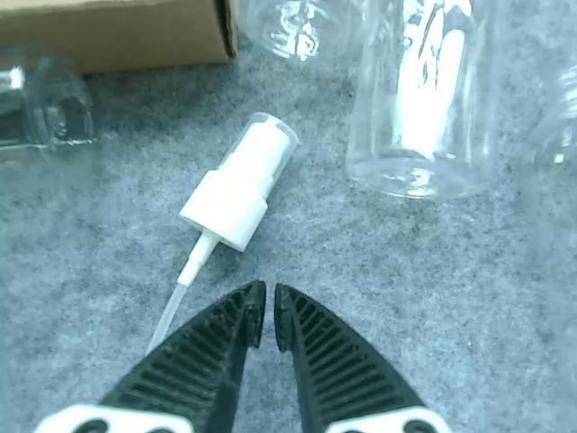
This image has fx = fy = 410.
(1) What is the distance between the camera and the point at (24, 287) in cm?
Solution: Roughly 13.4 cm
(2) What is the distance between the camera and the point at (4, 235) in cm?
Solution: Roughly 13.6 cm
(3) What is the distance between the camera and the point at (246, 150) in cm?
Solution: Roughly 12.6 cm
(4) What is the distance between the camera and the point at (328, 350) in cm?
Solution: Roughly 9.8 cm
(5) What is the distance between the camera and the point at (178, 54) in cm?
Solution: Roughly 13.6 cm
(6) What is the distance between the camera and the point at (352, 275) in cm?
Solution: Roughly 13.6 cm
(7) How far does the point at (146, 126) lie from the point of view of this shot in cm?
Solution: Roughly 14.2 cm
